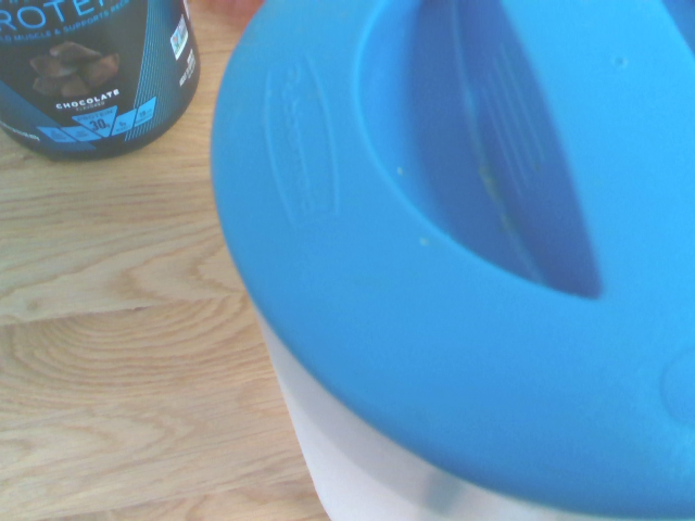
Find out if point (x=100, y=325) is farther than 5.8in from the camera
yes

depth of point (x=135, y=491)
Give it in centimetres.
29.7cm

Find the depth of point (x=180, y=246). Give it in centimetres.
35.7cm

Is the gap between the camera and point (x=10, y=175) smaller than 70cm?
yes

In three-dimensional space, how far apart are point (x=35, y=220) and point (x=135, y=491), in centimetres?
15.9cm

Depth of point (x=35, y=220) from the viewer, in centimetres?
36.2cm

